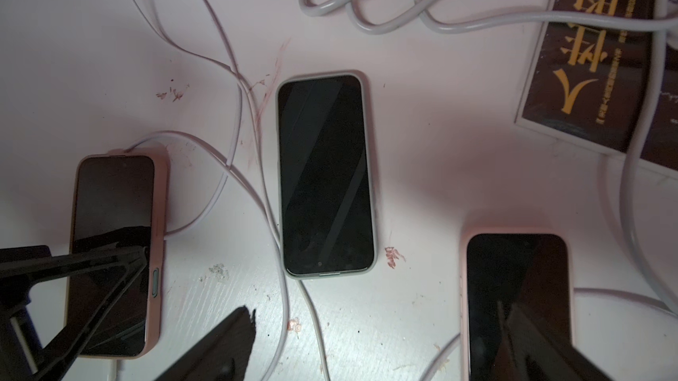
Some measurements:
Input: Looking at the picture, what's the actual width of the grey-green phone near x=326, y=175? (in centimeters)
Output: 7.1 cm or so.
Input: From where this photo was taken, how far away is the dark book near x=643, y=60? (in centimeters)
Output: Looks like 20.1 cm.
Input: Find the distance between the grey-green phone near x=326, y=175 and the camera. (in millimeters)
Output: Approximately 213 mm.
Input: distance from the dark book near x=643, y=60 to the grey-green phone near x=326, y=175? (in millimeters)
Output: I get 256 mm.
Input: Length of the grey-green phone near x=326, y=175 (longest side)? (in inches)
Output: Maybe 5.9 in.
